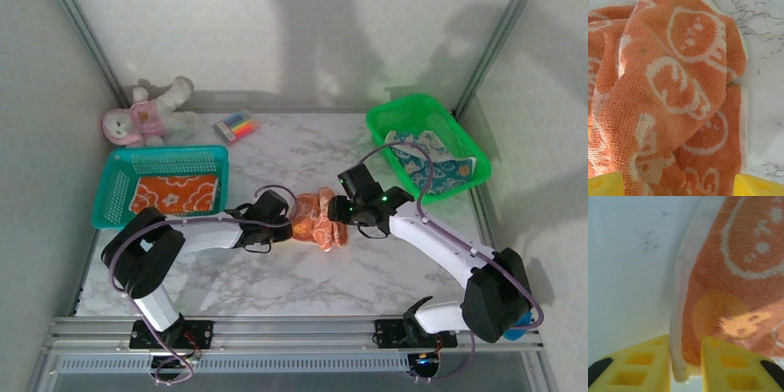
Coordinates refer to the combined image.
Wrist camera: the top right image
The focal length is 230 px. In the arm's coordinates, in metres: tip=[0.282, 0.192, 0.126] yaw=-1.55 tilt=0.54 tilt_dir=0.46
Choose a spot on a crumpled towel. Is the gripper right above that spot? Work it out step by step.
Crumpled towel: at (666, 83)
Spot straight below the gripper: (708, 147)
Gap right in the picture ≈ -0.017 m
Gap up in the picture ≈ 0.045 m
Picture right, in the arm's axes = (cos(yaw), sin(yaw)) = (cos(-1.55), sin(-1.55)) = (0.021, -1.000)
Picture up, in the arm's axes = (-sin(yaw), cos(yaw)) = (1.000, 0.021)
Move = gap right × picture right + gap up × picture up = -0.017 × (0.021, -1.000) + 0.045 × (1.000, 0.021) = (0.045, 0.018) m
Goal = tip + move = (0.282, 0.192) + (0.045, 0.018) = (0.327, 0.210) m
Distance to move = √(0.045² + 0.018²) = 0.048 m
Lined up (within 0.02 m)? 0.048 ≥ 0.02, so no
